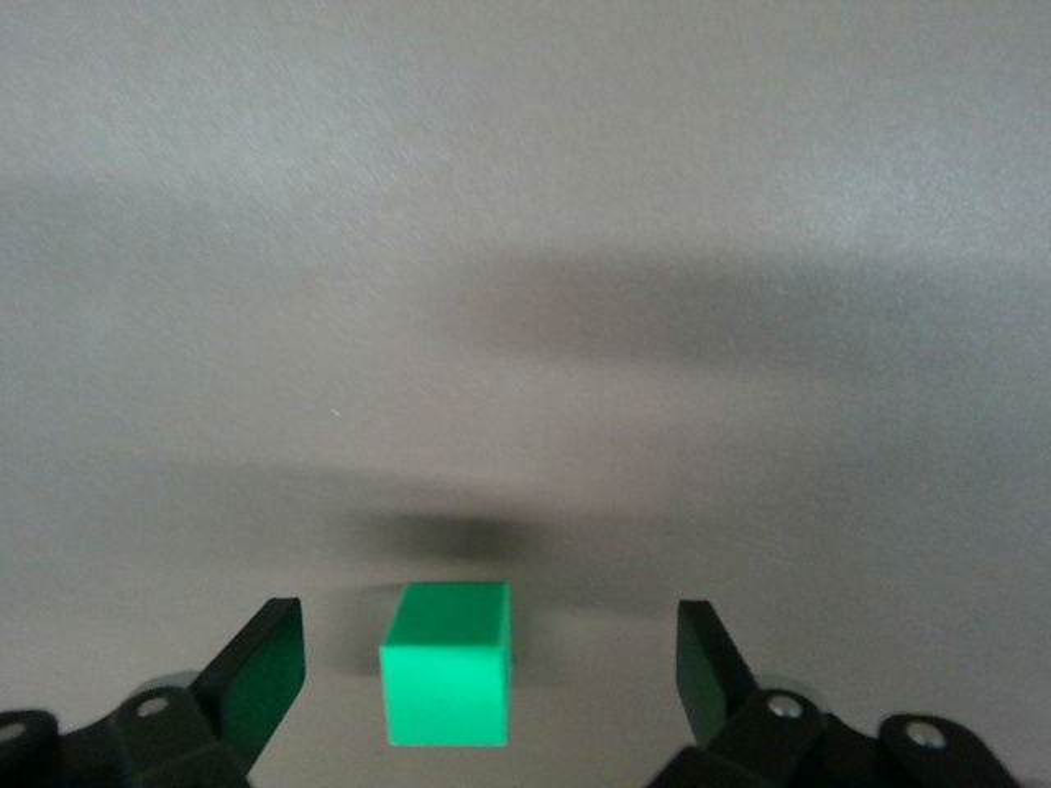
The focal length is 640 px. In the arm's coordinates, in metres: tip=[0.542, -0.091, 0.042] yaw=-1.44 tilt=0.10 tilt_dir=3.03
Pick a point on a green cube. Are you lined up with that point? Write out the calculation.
Green cube: pixel (445, 667)
Where the gripper would land: (503, 560)
Offset right in the image: about -0.014 m
Offset up in the image: about -0.015 m
Image right, in the arm's axes = (cos(yaw), sin(yaw)) = (cos(-1.44), sin(-1.44)) = (0.130, -0.991)
Image up, in the arm's axes = (-sin(yaw), cos(yaw)) = (0.991, 0.130)
Move = offset right * image right + offset up * image up = -0.014 * (0.130, -0.991) + (-0.015) * (0.991, 0.130) = (-0.017, 0.012) m
Target = tip + move = (0.542, -0.091) + (-0.017, 0.012) = (0.525, -0.079) m
Distance to move = sqrt((-0.017)^2 + 0.012^2) = 0.021 m
Lined up (within 0.02 m)? 0.021 >= 0.02, so no
